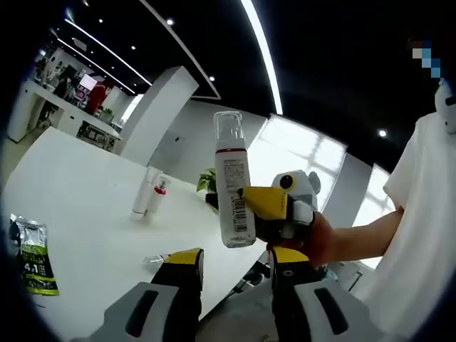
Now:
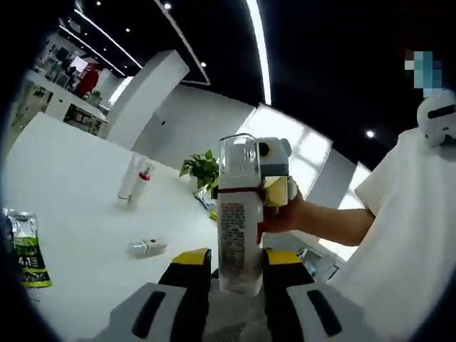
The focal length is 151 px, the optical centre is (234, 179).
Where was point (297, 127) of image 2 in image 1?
[310, 136]
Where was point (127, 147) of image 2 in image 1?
[142, 163]
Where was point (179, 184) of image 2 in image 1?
[197, 199]
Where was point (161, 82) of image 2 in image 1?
[172, 98]
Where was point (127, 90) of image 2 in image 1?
[139, 108]
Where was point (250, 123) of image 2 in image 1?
[263, 135]
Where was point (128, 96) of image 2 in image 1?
[140, 114]
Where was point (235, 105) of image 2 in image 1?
[247, 117]
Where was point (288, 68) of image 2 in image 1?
[296, 75]
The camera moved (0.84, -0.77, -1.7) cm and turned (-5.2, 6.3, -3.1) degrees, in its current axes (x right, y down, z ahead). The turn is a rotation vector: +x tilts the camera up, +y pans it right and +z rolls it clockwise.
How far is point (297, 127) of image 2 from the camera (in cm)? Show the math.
Same point in image 1: (310, 136)
Lens distortion: too large to triangulate
Depth by eye: about 256.2 cm
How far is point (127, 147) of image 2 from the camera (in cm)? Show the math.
Same point in image 1: (142, 163)
Lens distortion: too large to triangulate
Depth by eye: about 242.0 cm
